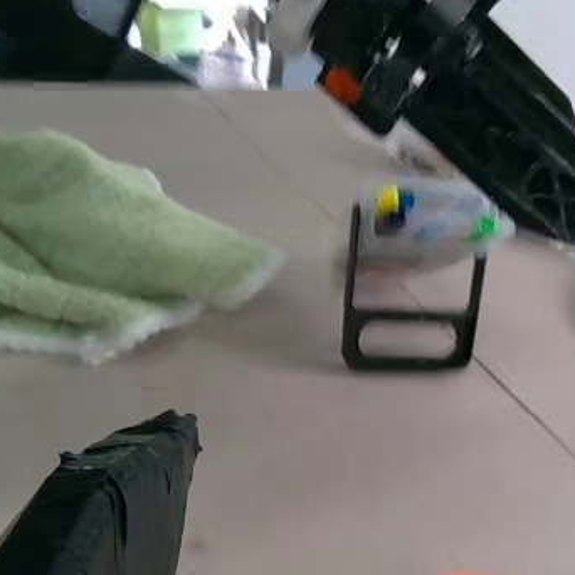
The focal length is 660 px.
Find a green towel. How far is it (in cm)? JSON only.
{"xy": [63, 253], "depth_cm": 33.9}
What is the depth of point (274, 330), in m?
0.371
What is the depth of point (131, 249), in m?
0.336
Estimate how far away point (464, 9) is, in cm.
19.7
